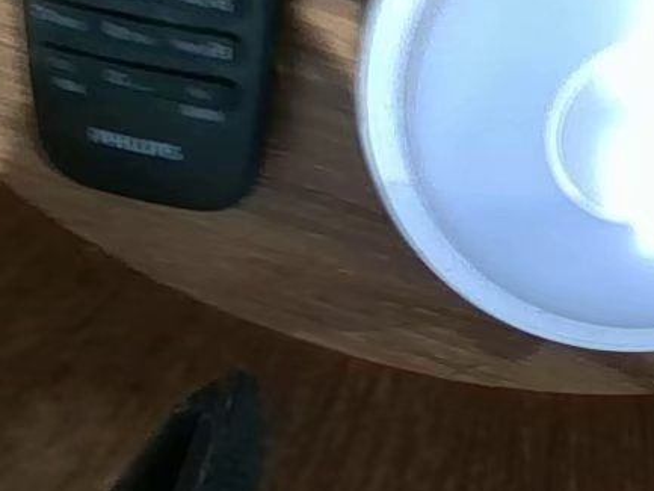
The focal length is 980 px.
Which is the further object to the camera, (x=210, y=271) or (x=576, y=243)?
(x=210, y=271)

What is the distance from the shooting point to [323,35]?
0.199m

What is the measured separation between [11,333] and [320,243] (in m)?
0.067

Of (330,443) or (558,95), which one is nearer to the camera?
(558,95)

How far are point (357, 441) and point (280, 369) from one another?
2.7 cm

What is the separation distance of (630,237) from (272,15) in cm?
8.2

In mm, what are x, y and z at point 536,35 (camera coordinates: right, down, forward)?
(28, -28, 131)

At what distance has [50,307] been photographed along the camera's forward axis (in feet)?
0.698

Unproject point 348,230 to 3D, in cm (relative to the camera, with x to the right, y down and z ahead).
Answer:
(0.5, -0.3, 21.8)

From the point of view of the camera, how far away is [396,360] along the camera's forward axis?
0.760 feet

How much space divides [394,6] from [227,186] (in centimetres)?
7.3

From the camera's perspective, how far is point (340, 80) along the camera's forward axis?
0.203m

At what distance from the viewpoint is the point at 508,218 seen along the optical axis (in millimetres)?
143

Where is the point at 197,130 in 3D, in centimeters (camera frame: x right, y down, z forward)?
(-2.4, -2.1, 19.4)

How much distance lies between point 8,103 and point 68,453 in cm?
8.2

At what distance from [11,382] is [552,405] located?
0.381ft

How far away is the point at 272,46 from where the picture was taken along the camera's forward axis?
0.622 ft

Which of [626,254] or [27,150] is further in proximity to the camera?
[27,150]

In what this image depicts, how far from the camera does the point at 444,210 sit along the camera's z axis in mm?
146

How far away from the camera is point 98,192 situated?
0.229 m

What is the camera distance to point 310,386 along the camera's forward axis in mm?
223
